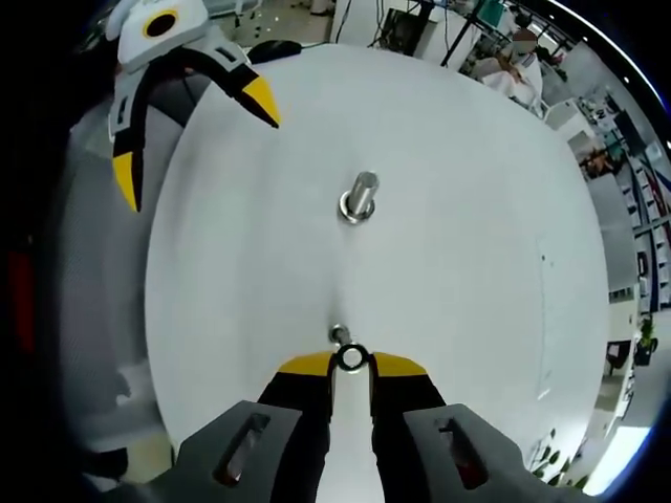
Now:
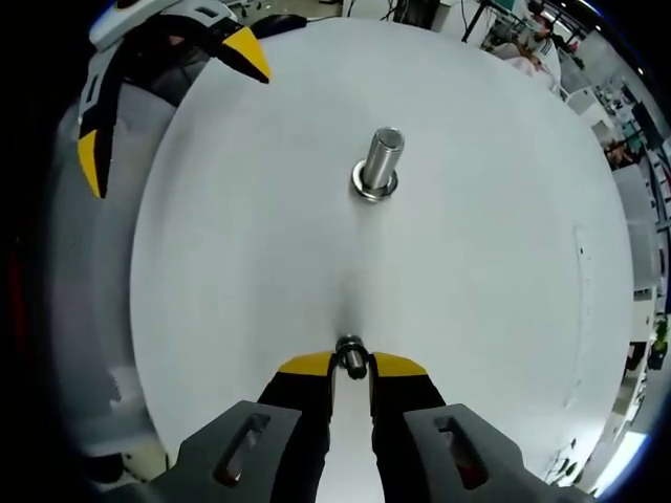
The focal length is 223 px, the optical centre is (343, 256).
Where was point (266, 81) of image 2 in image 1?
[277, 126]
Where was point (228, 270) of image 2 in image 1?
[237, 279]
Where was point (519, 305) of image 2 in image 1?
[483, 308]
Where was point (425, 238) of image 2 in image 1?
[397, 253]
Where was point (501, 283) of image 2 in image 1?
[465, 290]
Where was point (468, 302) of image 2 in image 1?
[435, 305]
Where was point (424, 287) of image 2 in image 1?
[397, 293]
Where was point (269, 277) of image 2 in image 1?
[272, 284]
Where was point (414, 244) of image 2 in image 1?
[389, 259]
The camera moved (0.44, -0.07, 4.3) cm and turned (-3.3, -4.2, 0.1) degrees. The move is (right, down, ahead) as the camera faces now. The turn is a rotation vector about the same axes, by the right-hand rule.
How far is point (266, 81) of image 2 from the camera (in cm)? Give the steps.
In image 1: (277, 126)
Lens distortion: too large to triangulate
Depth: about 10.8 cm
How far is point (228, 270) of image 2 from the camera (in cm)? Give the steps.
In image 1: (237, 279)
Lens distortion: too large to triangulate
Depth: about 15.9 cm
